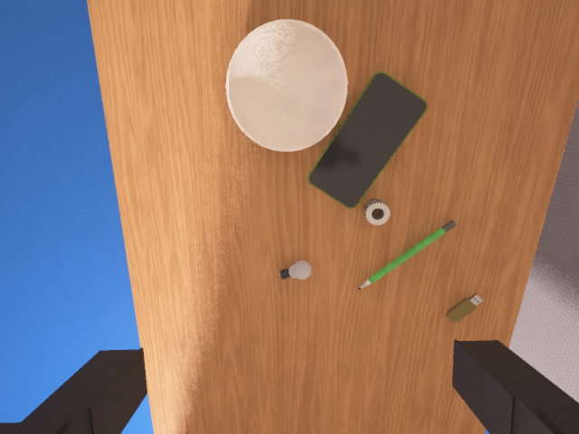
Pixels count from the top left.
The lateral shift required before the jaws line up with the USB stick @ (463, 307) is 22 centimetres right.
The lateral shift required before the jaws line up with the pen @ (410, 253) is 15 centimetres right.
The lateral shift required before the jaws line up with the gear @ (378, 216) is 10 centimetres right.
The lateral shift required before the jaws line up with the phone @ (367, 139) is 9 centimetres right.
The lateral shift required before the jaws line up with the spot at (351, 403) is 9 centimetres right.
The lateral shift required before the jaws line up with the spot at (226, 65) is 8 centimetres left.
